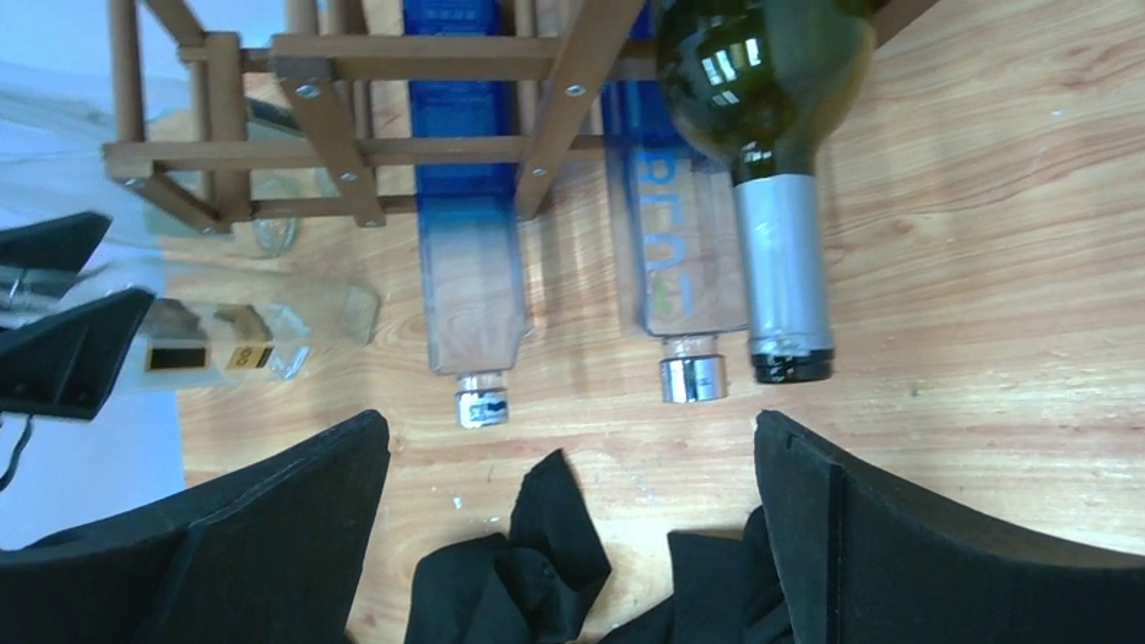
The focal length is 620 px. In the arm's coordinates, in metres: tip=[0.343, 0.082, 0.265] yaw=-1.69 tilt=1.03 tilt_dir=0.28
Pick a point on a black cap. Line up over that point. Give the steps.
Black cap: pixel (778, 368)
Where the gripper would land: (819, 393)
Offset right in the picture ≈ 0.026 m, ignoring height (the point only appears left of the landing spot because of the viewpoint)
Offset up in the picture ≈ 0.014 m
Picture right, in the arm's axes = (cos(yaw), sin(yaw)) = (cos(-1.69), sin(-1.69)) = (-0.119, -0.993)
Picture up, in the arm's axes = (-sin(yaw), cos(yaw)) = (0.993, -0.119)
Move = offset right · picture right + offset up · picture up = 0.026 · (-0.119, -0.993) + 0.014 · (0.993, -0.119) = (0.011, -0.027) m
New position = tip + move = (0.343, 0.082) + (0.011, -0.027) = (0.354, 0.055) m
Distance to move = √(0.011² + (-0.027)²) = 0.029 m
Already lined up (within 0.02 m)? 0.029 ≥ 0.02, so no
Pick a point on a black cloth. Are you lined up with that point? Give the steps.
Black cloth: pixel (504, 589)
Where the gripper would land: (819, 393)
Offset right in the picture ≈ -0.206 m
Offset up in the picture ≈ -0.140 m
Picture right, in the arm's axes = (cos(yaw), sin(yaw)) = (cos(-1.69), sin(-1.69)) = (-0.119, -0.993)
Picture up, in the arm's axes = (-sin(yaw), cos(yaw)) = (0.993, -0.119)
Move = offset right · picture right + offset up · picture up = -0.206 · (-0.119, -0.993) + (-0.140) · (0.993, -0.119) = (-0.115, 0.221) m
New position = tip + move = (0.343, 0.082) + (-0.115, 0.221) = (0.228, 0.303) m
Distance to move = √((-0.115)² + 0.221²) = 0.249 m
Lined up (within 0.02 m)? 0.249 ≥ 0.02, so no
